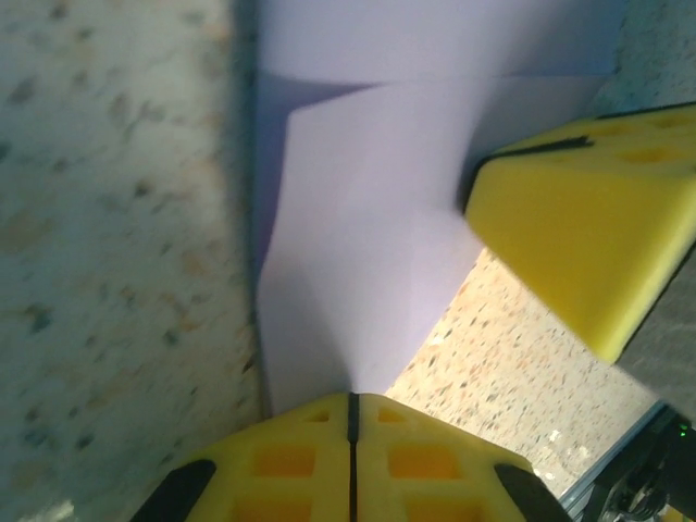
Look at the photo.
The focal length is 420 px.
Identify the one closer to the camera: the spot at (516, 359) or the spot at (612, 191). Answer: The spot at (612, 191)
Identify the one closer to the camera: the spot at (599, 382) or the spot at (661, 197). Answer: The spot at (661, 197)
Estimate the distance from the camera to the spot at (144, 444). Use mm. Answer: 68 mm
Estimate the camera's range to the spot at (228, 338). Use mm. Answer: 70 mm
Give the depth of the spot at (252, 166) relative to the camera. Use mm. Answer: 62 mm
